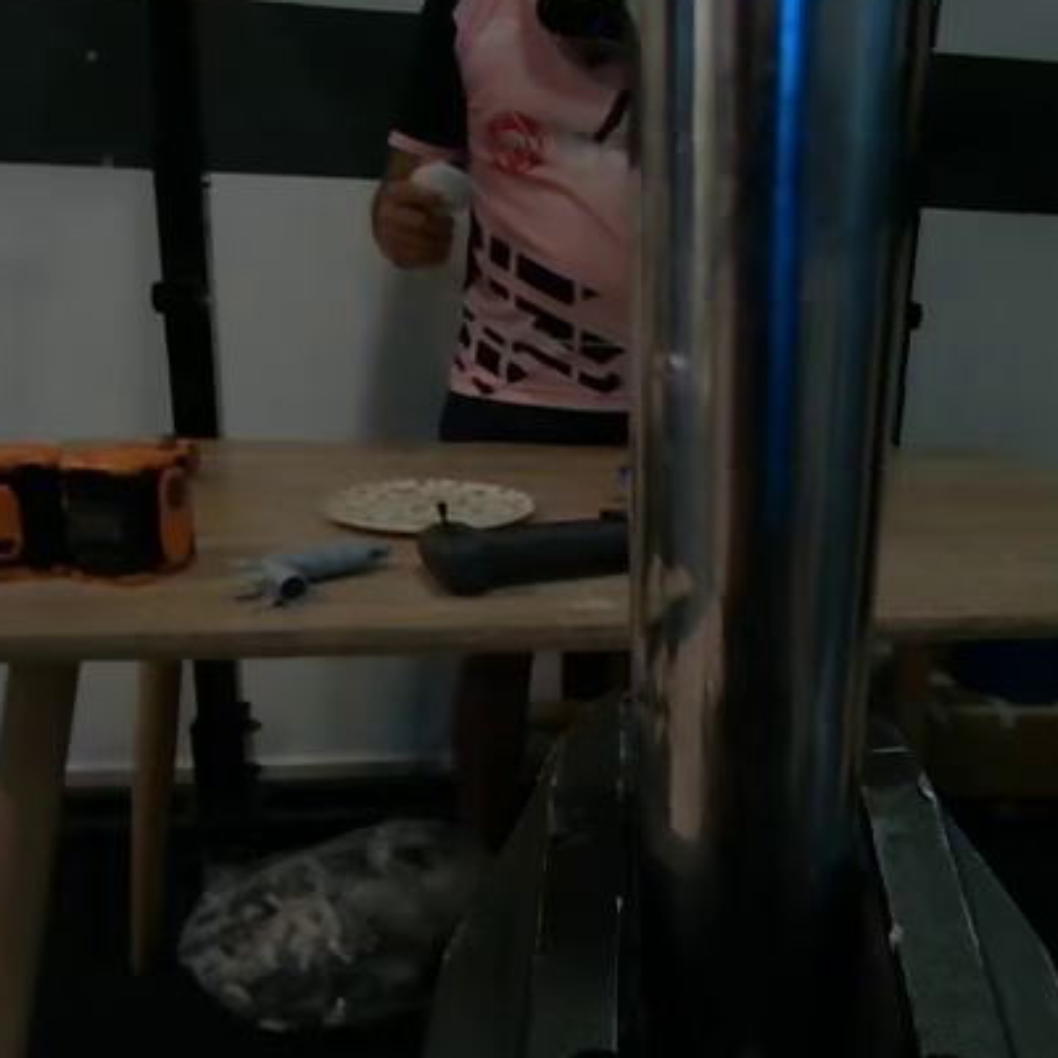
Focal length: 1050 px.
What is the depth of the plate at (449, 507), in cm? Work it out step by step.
True size ≈ 16.3 cm
Opposite edges: (325, 507), (534, 507)
Apparent size = 534 - 325 = 209 px
Depth = focal length * true size / apparent size = 1050 * 16.3 / 209 = 81.9 cm
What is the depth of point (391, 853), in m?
1.217
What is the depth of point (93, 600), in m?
0.628
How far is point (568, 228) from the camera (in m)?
1.065
